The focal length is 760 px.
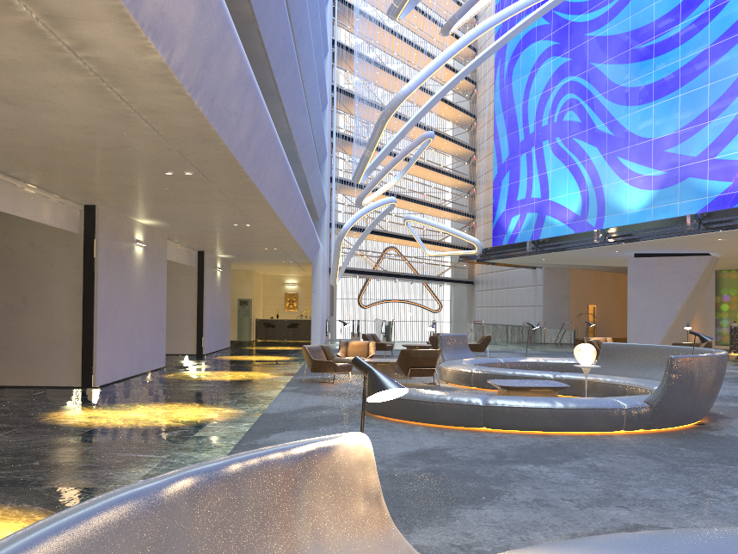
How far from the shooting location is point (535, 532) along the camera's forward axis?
16.8 feet

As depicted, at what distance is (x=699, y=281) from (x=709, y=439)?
23.9 meters

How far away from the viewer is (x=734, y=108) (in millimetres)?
25108

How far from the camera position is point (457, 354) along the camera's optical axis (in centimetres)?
1790

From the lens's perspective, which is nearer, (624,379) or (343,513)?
(343,513)

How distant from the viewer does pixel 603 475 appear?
7023 millimetres

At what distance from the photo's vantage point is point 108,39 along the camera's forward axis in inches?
221

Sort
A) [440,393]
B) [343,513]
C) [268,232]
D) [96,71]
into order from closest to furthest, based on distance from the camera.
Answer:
[343,513] → [96,71] → [440,393] → [268,232]

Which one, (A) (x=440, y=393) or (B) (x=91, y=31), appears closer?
(B) (x=91, y=31)

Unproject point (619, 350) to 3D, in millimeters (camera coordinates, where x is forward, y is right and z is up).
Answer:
(13680, 4497, -1322)

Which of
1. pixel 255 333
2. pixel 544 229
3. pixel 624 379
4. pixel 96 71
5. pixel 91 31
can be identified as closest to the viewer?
pixel 91 31

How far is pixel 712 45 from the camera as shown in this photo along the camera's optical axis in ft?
85.8

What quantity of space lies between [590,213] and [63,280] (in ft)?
77.8

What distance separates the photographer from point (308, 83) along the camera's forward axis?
24694mm

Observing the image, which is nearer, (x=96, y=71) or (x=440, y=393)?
(x=96, y=71)

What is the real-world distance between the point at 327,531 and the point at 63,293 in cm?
1271

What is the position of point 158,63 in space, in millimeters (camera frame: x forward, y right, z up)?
(6140, -1680, 1705)

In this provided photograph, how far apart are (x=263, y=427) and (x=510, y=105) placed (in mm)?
32601

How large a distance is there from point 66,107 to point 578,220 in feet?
93.0

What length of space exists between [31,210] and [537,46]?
29878 mm

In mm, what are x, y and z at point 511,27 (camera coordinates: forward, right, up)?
(39375, 7240, 12696)

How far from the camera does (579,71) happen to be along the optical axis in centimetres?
3351

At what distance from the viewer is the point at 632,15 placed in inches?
1190
